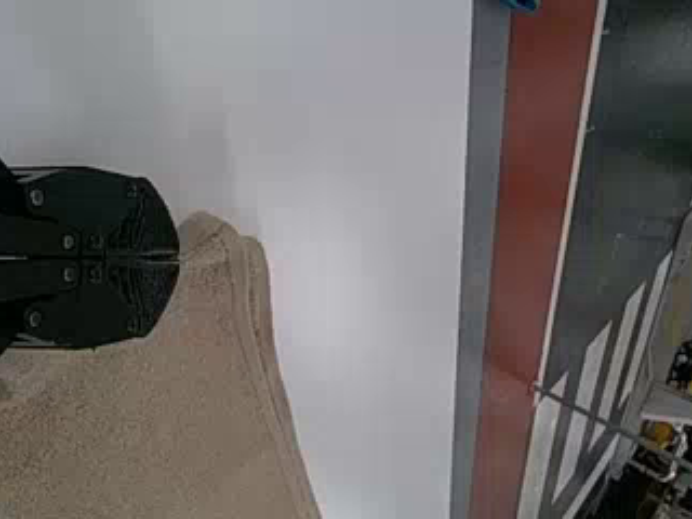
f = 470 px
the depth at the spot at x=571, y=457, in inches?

About 195.3 inches from the camera.

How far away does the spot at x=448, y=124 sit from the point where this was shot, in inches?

16.0 inches or so.

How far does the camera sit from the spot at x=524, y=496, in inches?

Its depth is about 163.9 inches.

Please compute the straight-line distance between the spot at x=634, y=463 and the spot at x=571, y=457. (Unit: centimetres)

Somewhere around 359.7 centimetres.

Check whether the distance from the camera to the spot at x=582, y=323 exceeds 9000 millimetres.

No

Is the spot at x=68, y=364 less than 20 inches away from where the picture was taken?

Yes

